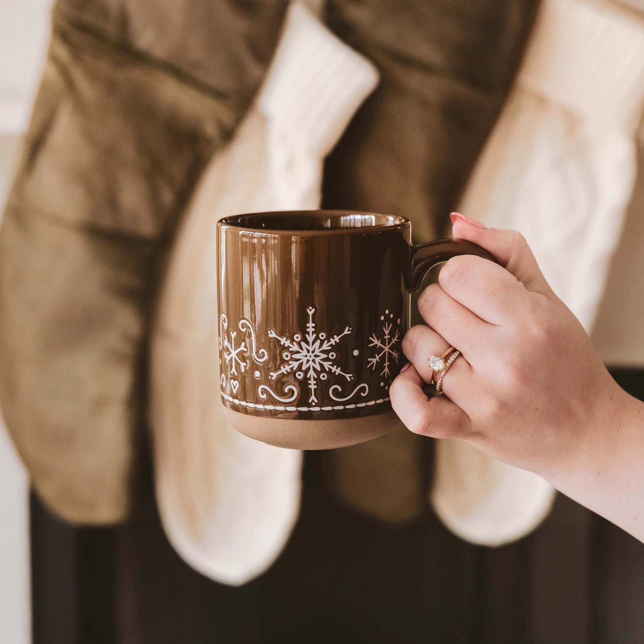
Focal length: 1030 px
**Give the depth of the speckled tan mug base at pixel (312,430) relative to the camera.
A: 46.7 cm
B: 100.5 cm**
A

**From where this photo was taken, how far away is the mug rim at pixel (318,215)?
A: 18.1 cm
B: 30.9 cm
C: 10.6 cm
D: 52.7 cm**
D

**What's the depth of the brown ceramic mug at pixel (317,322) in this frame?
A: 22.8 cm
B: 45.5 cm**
B

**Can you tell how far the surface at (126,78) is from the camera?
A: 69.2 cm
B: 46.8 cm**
A

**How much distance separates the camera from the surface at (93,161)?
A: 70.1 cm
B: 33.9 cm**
A

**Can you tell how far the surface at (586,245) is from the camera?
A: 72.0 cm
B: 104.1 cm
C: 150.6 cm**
A

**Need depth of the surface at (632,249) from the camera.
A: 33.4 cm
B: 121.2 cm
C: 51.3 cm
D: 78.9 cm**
D

